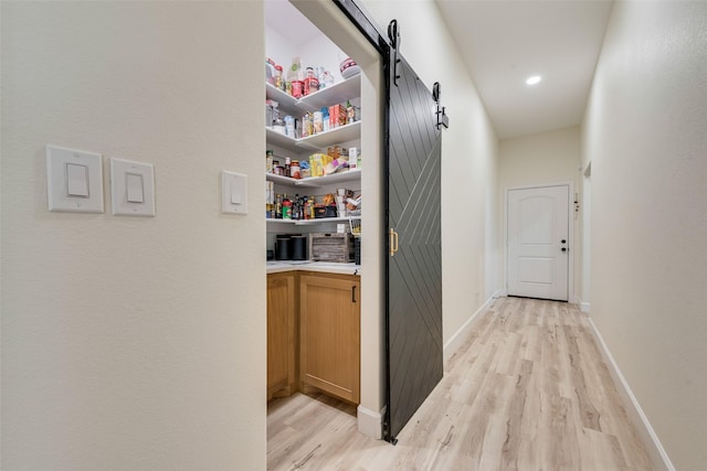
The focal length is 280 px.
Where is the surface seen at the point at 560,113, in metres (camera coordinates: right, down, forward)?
(3.19, -1.89, 4.38)

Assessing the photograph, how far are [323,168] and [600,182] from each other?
2.86 meters

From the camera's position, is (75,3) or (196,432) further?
(196,432)

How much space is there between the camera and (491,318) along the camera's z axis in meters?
3.97

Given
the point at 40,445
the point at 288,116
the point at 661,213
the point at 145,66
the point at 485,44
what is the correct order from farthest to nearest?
1. the point at 485,44
2. the point at 288,116
3. the point at 661,213
4. the point at 145,66
5. the point at 40,445

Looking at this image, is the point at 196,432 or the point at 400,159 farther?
the point at 400,159

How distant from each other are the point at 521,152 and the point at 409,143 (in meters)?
4.54

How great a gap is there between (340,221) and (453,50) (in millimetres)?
2140

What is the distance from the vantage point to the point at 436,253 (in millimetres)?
2289

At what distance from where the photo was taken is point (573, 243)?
15.6 feet

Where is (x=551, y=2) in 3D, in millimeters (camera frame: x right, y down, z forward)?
(1682, -1977, 2412)

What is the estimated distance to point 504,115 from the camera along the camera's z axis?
4.52 metres

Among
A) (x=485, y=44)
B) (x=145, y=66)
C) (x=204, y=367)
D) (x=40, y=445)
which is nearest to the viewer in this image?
(x=40, y=445)

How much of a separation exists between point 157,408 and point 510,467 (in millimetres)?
1617

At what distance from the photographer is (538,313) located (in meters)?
4.15

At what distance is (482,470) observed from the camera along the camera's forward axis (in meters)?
1.38

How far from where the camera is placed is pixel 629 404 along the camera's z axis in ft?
5.93

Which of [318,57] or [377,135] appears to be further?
[318,57]

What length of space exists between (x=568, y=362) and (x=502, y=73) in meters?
3.23

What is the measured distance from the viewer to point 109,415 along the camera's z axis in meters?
0.61

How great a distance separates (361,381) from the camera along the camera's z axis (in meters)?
1.67

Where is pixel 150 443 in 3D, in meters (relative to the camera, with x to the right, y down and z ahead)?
(-0.48, 0.50, 0.68)

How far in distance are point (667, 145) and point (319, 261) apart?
6.91 ft
